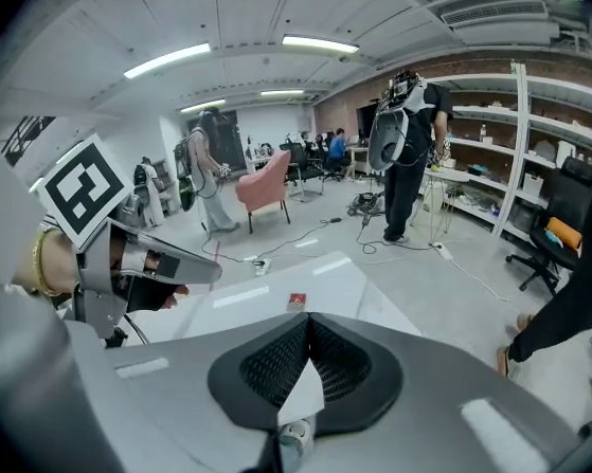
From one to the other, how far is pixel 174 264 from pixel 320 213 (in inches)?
81.60

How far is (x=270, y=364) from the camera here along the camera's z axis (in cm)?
7.4

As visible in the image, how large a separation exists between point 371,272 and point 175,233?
2.84 m

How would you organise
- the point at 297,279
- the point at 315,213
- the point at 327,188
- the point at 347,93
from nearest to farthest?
the point at 297,279 < the point at 315,213 < the point at 327,188 < the point at 347,93

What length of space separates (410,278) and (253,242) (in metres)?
1.51

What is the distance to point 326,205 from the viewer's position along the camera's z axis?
232.1 cm

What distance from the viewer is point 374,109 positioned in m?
2.54

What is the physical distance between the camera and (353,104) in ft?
11.28

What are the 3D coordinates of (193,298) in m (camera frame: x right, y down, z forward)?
(-0.429, 0.258, 0.589)

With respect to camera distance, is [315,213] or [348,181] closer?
[315,213]

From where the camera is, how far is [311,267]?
2.155 ft

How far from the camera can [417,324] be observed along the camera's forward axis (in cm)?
70.2

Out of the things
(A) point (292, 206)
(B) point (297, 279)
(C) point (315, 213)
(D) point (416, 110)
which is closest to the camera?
(B) point (297, 279)

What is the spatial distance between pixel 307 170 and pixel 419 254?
7.096ft

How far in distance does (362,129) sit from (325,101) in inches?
104.66

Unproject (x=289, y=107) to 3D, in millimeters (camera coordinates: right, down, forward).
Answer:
(-291, -4335, 4503)

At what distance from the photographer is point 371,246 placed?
1.38 meters

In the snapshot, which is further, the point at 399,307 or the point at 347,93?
the point at 347,93

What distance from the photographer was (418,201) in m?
2.07

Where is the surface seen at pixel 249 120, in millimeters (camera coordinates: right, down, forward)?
(-1622, -3865, 4570)

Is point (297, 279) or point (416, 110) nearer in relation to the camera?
point (297, 279)

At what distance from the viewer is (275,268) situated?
1.32 meters

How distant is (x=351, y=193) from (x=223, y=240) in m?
2.18
